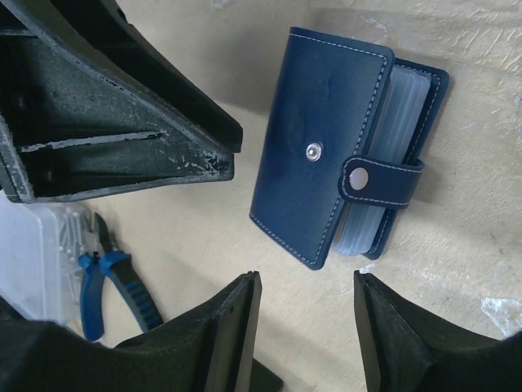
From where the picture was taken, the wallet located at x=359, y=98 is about 14.9 centimeters away.
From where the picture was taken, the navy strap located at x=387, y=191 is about 15.9 centimeters away.
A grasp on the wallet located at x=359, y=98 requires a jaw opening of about 8.1 centimeters.
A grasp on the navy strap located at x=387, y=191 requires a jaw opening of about 2.0 centimeters.
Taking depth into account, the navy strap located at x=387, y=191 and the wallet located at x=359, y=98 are 4.2 centimeters apart.
